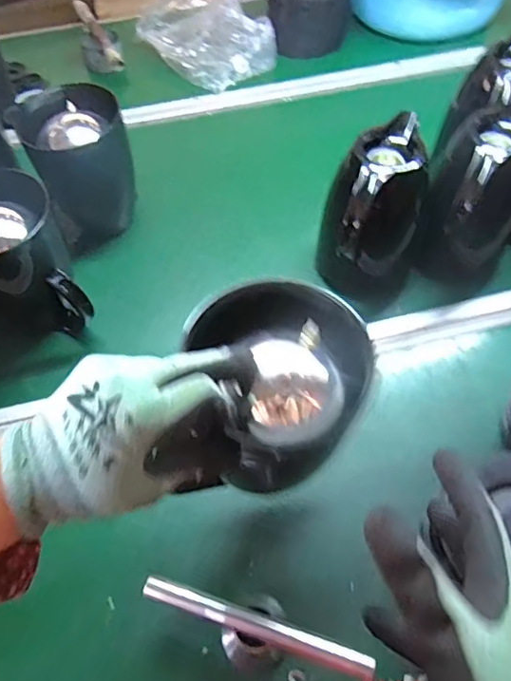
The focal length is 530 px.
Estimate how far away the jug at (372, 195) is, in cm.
65.2
